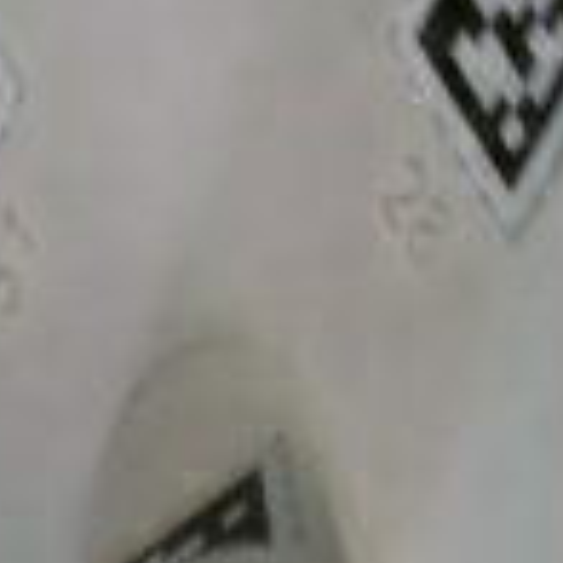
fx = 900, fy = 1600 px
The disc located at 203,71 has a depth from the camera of 133 mm.
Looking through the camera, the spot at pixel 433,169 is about 137 mm away.
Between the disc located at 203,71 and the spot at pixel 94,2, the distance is 17 mm.
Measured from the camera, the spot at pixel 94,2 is 131 mm away.
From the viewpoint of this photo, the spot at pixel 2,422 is 135 mm away.
